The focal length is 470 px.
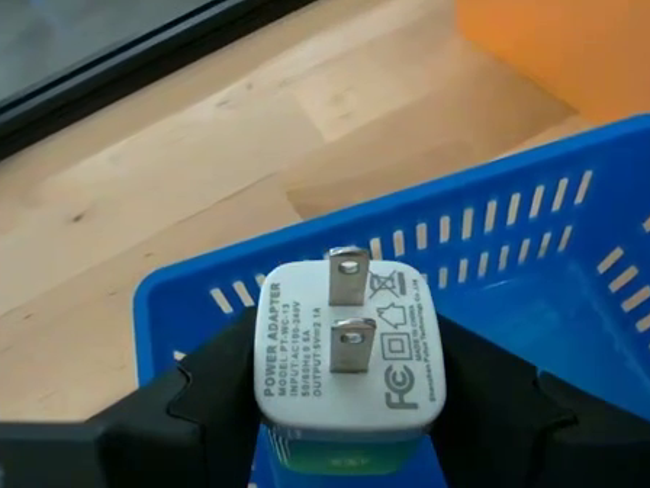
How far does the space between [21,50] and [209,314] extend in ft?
6.504

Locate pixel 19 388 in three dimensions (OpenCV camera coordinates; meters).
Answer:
(-0.119, 0.056, 0.171)

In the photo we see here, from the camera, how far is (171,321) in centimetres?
12.3

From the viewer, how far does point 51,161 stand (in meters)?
0.226

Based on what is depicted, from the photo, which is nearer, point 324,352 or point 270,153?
point 324,352

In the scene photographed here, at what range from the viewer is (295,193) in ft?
0.637

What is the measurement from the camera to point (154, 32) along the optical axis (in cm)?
23.7

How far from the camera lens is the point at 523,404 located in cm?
6.6

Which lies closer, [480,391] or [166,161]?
[480,391]

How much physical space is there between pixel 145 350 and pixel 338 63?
0.583 ft

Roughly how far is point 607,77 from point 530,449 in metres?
0.167

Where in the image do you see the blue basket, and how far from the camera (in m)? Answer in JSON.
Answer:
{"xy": [628, 259], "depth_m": 0.145}

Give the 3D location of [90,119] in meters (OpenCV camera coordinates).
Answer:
(-0.123, -0.065, 0.237)

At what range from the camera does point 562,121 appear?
0.669 feet

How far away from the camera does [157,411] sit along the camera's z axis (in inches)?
2.32

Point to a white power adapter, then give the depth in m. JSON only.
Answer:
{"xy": [348, 352], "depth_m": 0.075}

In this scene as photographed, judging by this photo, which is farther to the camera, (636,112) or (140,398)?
(636,112)

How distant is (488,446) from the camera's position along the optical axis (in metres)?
0.073

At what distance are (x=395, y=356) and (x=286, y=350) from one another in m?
0.018
